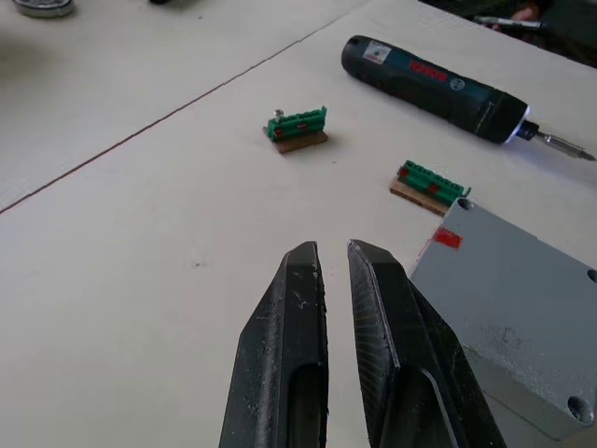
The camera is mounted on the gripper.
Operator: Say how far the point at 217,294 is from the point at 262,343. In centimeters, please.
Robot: 13 centimeters.
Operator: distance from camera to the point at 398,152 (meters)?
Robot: 0.29 meters.
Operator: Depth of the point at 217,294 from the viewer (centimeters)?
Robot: 19 centimeters.
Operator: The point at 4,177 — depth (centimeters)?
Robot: 21 centimeters.
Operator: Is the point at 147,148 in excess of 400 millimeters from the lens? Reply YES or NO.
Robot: NO.
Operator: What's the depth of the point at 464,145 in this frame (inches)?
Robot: 12 inches.
